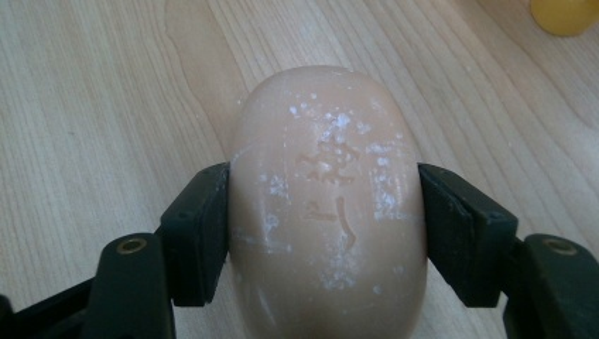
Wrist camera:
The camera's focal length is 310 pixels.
more distant: point (250, 55) or point (348, 297): Point (250, 55).
foreground pick, point (336, 136) vs point (472, 325): Point (336, 136).
farther from viewpoint point (338, 95) vs point (214, 67): Point (214, 67).
depth reading for point (305, 197): 7.1 centimetres.
Distance (point (348, 297), point (250, 55)): 10.7 centimetres.
